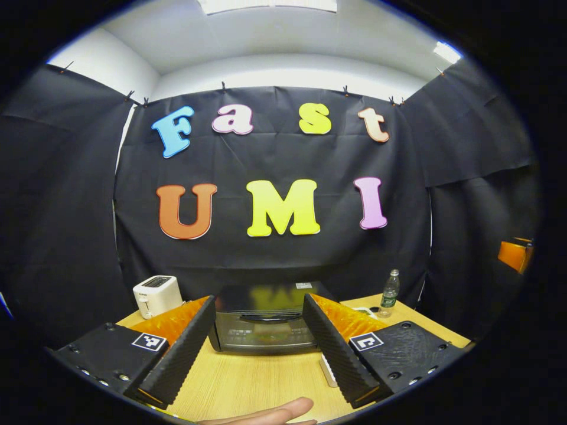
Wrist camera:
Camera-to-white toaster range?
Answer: 17.3 in.
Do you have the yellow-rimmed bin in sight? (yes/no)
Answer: No.
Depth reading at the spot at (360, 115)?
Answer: 35.3 in.
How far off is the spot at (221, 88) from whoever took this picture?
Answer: 32.5 in.
